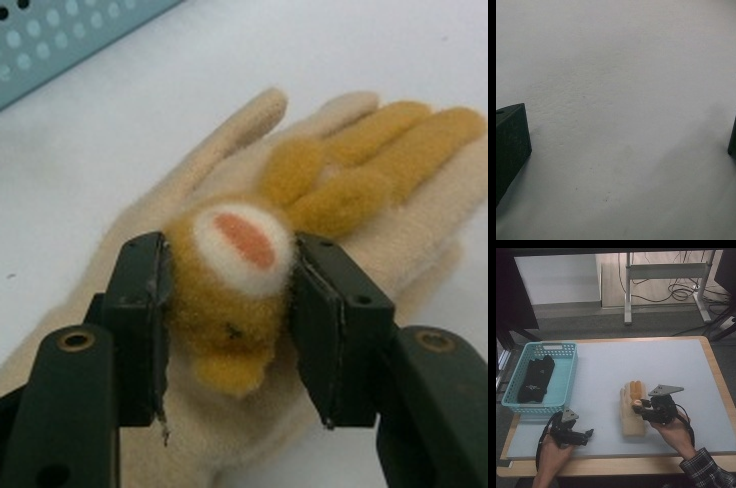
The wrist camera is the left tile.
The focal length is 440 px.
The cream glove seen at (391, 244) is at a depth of 0.12m.
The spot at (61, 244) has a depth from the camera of 0.22m.
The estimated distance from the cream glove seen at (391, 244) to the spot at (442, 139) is 0.05m.
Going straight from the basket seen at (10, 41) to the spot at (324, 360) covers 0.28m.
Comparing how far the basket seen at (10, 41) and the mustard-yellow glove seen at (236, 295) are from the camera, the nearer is the mustard-yellow glove.
